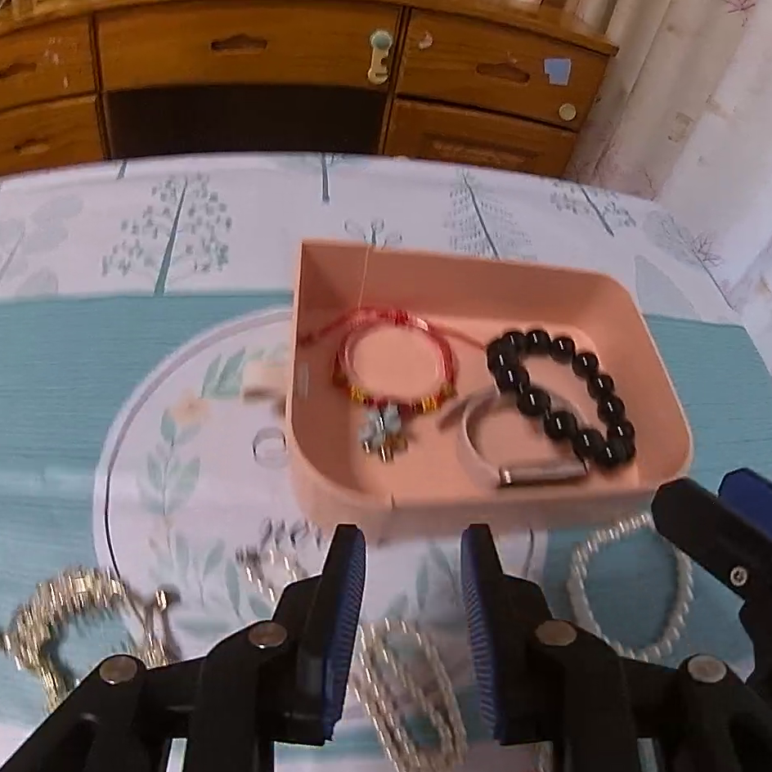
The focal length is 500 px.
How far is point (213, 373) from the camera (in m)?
0.236
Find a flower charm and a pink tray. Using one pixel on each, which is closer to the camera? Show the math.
Flower charm: pixel (379, 435), depth ≈ 21.6 cm
Pink tray: pixel (375, 280), depth ≈ 25.2 cm
Depths: 21.6 < 25.2
Closer to the camera: flower charm
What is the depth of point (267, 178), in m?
0.334
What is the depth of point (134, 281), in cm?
25.9
